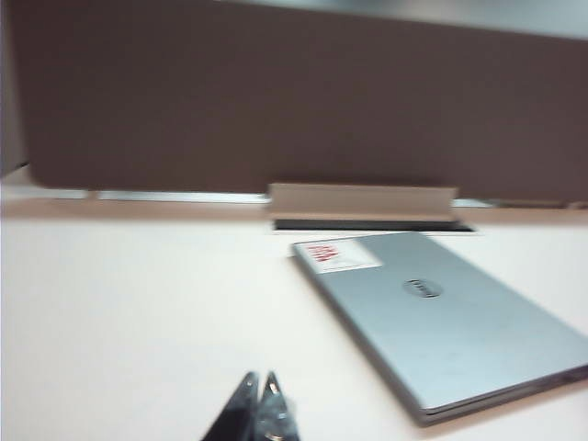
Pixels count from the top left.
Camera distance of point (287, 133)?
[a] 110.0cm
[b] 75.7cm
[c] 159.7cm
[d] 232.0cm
b
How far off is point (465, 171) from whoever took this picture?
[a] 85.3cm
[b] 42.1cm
a
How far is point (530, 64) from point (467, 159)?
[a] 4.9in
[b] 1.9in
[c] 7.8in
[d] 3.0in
c
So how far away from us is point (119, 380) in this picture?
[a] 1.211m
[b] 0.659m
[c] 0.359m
c
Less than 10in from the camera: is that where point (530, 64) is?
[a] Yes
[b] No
b
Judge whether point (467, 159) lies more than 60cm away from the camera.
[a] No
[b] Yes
b
